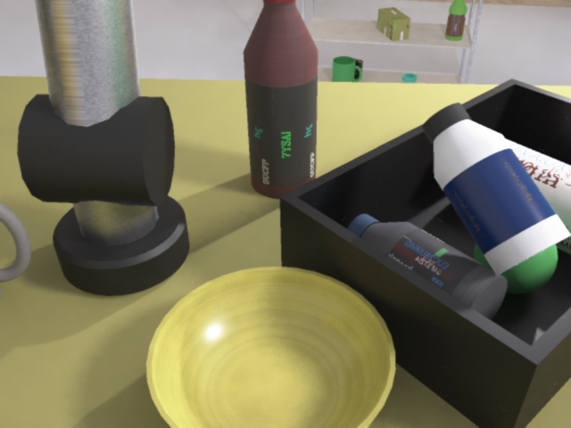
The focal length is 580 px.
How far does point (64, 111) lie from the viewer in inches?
15.14

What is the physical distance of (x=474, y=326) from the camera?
318 mm

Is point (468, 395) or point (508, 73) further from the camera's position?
point (508, 73)

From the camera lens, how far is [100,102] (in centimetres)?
38.1

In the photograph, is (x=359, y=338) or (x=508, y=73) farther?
(x=508, y=73)

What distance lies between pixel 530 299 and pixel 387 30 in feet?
6.095

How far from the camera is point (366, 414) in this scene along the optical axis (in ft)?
1.085

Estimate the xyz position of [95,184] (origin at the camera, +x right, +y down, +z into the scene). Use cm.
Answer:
(-12.8, -2.0, 39.3)

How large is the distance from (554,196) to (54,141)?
0.364m

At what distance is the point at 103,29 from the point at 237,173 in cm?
23.6

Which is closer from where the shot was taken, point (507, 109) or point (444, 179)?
point (444, 179)

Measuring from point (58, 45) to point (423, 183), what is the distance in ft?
1.061

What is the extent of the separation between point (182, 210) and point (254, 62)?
13.4 centimetres

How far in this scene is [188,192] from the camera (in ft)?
1.822

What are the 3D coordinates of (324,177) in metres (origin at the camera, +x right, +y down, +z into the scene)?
(0.029, -0.027, 0.435)

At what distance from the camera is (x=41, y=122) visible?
38.8cm

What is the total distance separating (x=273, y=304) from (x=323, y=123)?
307 millimetres

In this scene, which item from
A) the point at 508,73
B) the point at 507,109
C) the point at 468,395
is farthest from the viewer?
the point at 508,73

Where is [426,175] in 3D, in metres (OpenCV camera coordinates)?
(0.128, -0.035, 0.527)

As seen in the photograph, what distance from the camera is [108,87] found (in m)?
0.380

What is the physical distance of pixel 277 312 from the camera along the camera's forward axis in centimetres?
40.8

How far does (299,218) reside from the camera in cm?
40.8

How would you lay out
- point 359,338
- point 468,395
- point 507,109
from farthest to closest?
point 507,109, point 359,338, point 468,395
